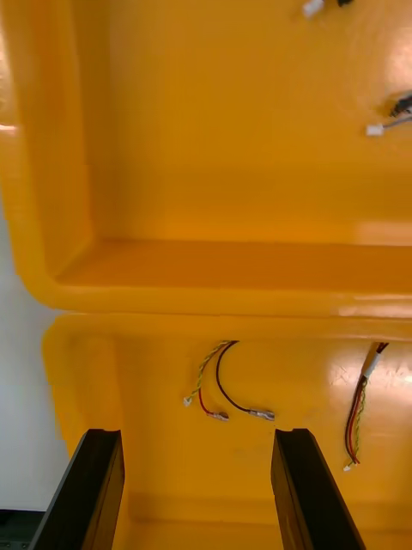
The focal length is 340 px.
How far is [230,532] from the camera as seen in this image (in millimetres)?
343

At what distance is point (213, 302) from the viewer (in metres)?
0.177

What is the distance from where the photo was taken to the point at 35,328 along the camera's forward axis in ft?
0.858

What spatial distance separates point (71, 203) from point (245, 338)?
0.412 ft

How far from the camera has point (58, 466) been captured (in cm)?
32.1

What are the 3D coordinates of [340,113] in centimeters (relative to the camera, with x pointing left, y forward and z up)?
(-8.3, 19.6, 9.4)

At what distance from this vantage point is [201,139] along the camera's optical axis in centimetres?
20.5

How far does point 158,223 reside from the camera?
226 mm

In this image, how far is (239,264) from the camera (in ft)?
0.663

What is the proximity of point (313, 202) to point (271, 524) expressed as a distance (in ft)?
1.084

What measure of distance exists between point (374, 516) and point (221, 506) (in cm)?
15.5

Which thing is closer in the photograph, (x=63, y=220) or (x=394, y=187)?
(x=63, y=220)

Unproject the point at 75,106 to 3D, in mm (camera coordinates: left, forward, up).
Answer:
(72, 196, 98)

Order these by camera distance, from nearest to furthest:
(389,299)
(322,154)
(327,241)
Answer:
1. (389,299)
2. (322,154)
3. (327,241)

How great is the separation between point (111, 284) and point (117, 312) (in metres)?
0.015

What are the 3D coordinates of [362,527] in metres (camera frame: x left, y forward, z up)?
(-0.169, 0.346, -0.261)

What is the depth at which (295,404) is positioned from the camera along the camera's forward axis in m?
0.283

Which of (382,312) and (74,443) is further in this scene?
(74,443)

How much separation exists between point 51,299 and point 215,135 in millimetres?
133

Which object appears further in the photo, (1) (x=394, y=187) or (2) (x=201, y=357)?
(2) (x=201, y=357)

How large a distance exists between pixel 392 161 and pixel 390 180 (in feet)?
0.037

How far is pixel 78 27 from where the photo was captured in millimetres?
184

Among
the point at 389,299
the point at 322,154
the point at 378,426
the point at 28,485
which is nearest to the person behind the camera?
the point at 389,299
